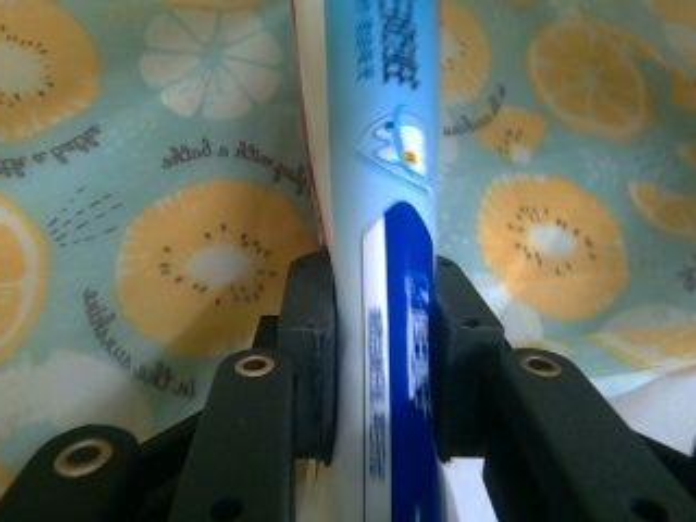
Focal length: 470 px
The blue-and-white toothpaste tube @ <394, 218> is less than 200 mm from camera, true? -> yes
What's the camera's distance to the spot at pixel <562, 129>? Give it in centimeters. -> 15.5 cm
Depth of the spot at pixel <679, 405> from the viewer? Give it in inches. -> 5.2 in
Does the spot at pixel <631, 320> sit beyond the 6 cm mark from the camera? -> yes
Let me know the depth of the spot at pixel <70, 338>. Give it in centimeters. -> 10.2 cm
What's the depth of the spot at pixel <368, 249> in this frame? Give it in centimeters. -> 7.3 cm
